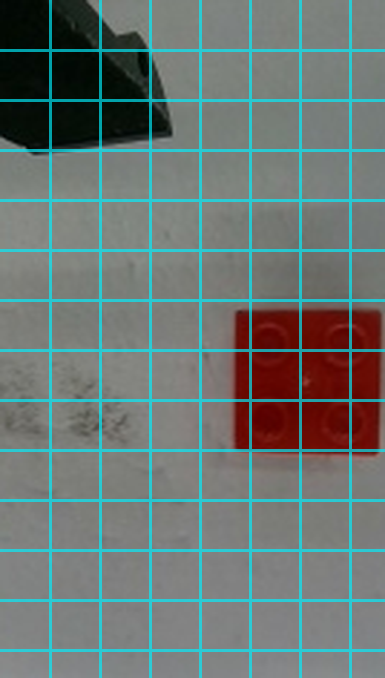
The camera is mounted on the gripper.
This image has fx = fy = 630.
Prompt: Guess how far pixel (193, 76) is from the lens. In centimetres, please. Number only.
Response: 18.1

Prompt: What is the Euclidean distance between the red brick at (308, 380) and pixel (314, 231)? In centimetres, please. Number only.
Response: 5.7

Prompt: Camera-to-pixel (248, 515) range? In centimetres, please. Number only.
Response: 17.7

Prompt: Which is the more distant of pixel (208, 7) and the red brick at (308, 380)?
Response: pixel (208, 7)

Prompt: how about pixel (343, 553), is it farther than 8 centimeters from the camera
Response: Yes.

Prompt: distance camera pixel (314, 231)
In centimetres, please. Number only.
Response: 17.5

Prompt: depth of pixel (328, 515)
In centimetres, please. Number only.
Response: 17.4

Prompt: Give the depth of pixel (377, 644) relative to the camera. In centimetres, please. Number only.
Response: 17.2

